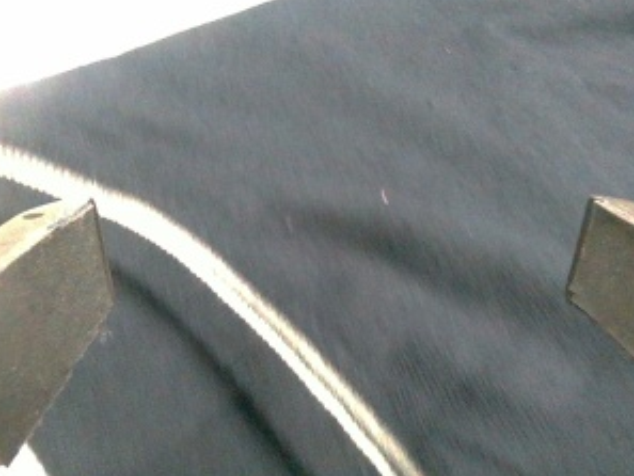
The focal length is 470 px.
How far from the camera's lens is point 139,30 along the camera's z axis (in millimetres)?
235

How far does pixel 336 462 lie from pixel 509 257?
0.092 m

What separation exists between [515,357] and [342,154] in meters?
0.099

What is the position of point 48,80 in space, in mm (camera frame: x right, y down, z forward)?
(-120, -71, 206)

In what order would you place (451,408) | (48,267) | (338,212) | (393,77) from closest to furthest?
(48,267), (451,408), (338,212), (393,77)

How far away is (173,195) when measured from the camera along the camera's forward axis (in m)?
0.170

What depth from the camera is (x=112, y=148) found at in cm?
18.2

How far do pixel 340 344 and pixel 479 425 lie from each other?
0.044 metres

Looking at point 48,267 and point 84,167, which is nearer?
point 48,267

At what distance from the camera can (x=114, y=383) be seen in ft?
0.416

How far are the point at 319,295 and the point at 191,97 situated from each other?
0.114 metres

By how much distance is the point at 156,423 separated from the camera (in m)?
0.121

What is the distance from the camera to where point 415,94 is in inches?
8.53

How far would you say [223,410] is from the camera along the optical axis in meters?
0.124

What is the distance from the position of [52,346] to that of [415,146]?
0.159 meters

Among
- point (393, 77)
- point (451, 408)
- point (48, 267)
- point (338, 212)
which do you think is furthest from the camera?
point (393, 77)

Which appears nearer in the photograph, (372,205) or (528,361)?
(528,361)

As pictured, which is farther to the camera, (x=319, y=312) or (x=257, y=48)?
(x=257, y=48)

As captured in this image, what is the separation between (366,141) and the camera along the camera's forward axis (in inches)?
7.67

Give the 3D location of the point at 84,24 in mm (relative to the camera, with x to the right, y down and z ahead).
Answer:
(-119, -109, 236)

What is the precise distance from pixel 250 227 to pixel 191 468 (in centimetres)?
7.8

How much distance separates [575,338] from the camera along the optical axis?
14.5 cm

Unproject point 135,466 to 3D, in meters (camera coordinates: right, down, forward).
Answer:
(-0.045, 0.057, 0.115)
